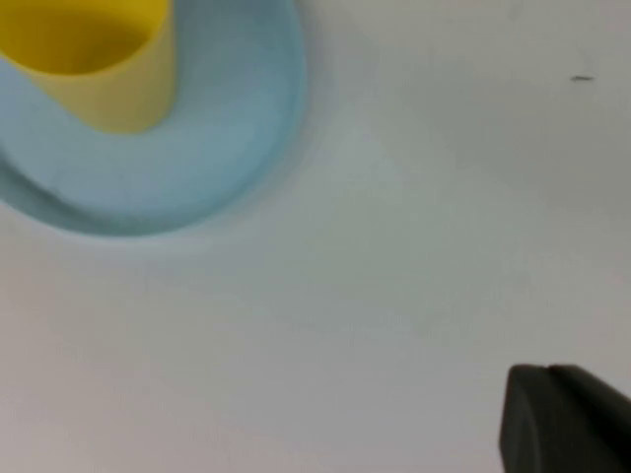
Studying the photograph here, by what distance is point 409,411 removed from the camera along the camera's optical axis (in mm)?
331

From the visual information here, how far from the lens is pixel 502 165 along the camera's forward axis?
354mm

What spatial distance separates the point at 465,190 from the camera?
0.350m

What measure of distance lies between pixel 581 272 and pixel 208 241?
21.5cm

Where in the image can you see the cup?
(108, 74)

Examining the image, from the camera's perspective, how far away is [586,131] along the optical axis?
1.183ft

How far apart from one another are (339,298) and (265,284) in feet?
0.139

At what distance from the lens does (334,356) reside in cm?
33.1

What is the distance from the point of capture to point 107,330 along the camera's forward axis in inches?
12.70

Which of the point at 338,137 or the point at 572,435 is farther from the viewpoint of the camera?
the point at 338,137

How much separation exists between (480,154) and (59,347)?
0.260 meters

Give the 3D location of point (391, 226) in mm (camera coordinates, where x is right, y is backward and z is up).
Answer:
(49, -344, 10)

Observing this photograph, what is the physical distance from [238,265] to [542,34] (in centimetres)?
23.2

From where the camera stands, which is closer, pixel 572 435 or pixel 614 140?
pixel 572 435

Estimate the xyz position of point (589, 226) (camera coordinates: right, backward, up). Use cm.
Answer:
(16.5, -35.3, 1.0)

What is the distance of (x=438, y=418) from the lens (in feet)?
1.087

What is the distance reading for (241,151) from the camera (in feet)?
1.111
